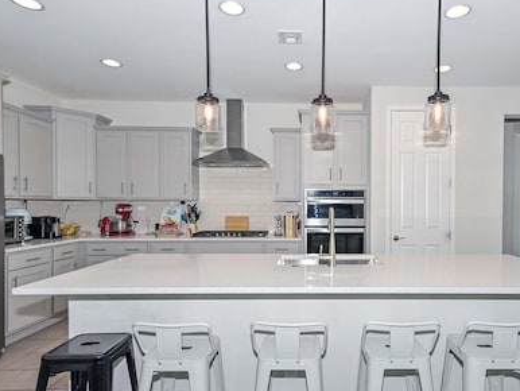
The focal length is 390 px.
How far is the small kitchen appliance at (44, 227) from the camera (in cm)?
427.3
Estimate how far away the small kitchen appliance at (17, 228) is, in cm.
383.0
